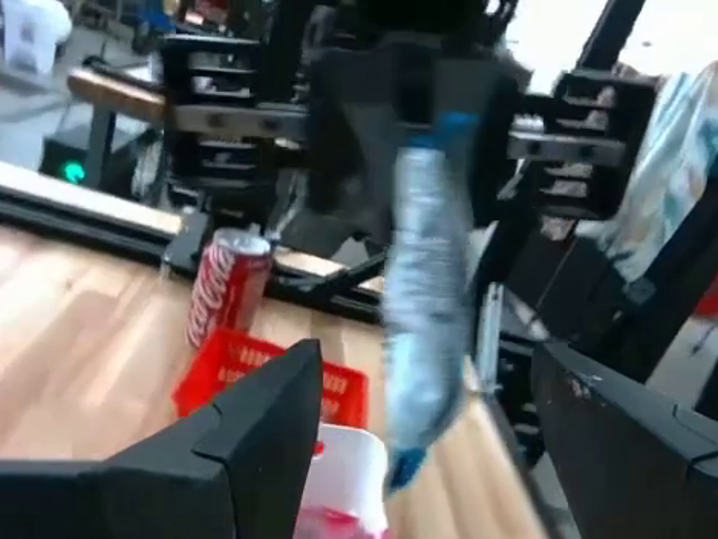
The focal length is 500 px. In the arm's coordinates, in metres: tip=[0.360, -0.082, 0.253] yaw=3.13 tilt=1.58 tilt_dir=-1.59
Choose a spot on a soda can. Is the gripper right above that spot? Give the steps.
Soda can: at (222, 279)
Going straight down, the gripper lands: below the image
Offset right in the image ≈ -0.119 m
Offset up in the image ≈ 0.344 m
Image right, in the arm's axes = (cos(yaw), sin(yaw)) = (cos(3.13), sin(3.13)) = (-1.000, 0.012)
Image up, in the arm's axes = (-sin(yaw), cos(yaw)) = (-0.012, -1.000)
Move = offset right * image right + offset up * image up = -0.119 * (-1.000, 0.012) + 0.344 * (-0.012, -1.000) = (0.115, -0.345) m
Target = tip + move = (0.360, -0.082) + (0.115, -0.345) = (0.475, -0.427) m
Length of the move = sqrt(0.115^2 + (-0.345)^2) = 0.364 m
Lined up (within 0.02 m)? 0.364 >= 0.02, so no
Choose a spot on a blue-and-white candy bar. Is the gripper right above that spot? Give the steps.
Blue-and-white candy bar: at (421, 307)
Going straight down, the gripper lands: below the image
Offset right in the image ≈ -0.001 m
Offset up in the image ≈ 0.029 m
Image right, in the arm's axes = (cos(yaw), sin(yaw)) = (cos(3.13), sin(3.13)) = (-1.000, 0.012)
Image up, in the arm's axes = (-sin(yaw), cos(yaw)) = (-0.012, -1.000)
Move = offset right * image right + offset up * image up = -0.001 * (-1.000, 0.012) + 0.029 * (-0.012, -1.000) = (0.001, -0.029) m
Target = tip + move = (0.360, -0.082) + (0.001, -0.029) = (0.361, -0.111) m
Length of the move = sqrt(0.001^2 + (-0.029)^2) = 0.029 m
Lined up (within 0.02 m)? 0.029 >= 0.02, so no
